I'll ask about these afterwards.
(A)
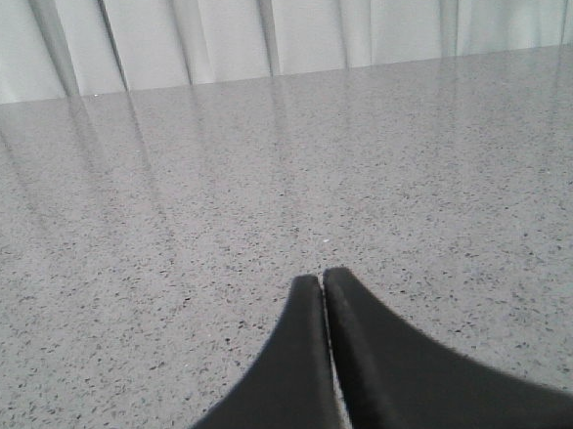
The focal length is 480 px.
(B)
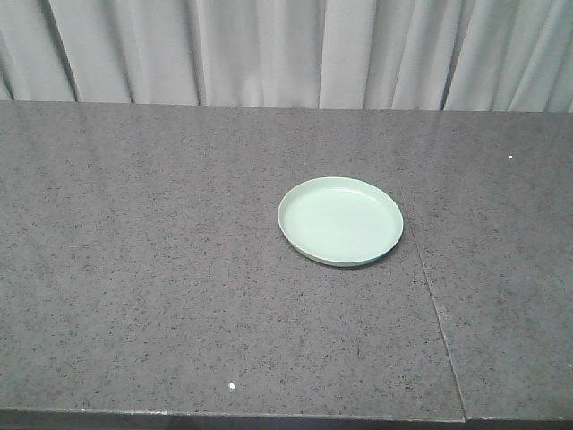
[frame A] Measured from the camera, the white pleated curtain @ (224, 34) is 0.69 m away.
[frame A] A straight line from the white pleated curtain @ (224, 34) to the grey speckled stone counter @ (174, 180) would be 0.35 m long.
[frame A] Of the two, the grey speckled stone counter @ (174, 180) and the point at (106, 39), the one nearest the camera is the grey speckled stone counter @ (174, 180).
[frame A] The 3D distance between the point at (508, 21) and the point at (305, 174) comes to 0.46 m.
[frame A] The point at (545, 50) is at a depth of 0.66 m.
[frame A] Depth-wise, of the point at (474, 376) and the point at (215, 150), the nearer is the point at (474, 376).
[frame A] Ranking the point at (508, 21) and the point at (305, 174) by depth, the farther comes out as the point at (508, 21).
